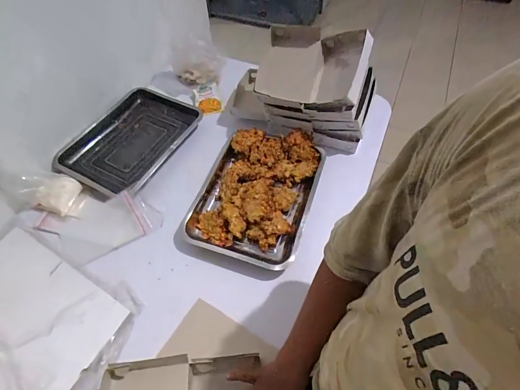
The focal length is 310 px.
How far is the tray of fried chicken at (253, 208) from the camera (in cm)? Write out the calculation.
Endpoints: (300, 130), (256, 265)
Real size: about 34.2 cm
Apparent size = sqrt((300 - 256)^2 + (265 - 130)^2) = 142 px
Depth = focal length * real size / apparent size = 310 * 34.2 / 142 = 74.7 cm
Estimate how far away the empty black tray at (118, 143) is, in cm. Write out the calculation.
Endpoints: (53, 169), (201, 113)
Real size: about 43.1 cm
Apparent size = sqrt((201 - 53)^2 + (169 - 113)^2) = 158 px
Depth = focal length * real size / apparent size = 310 * 43.1 / 158 = 84.6 cm
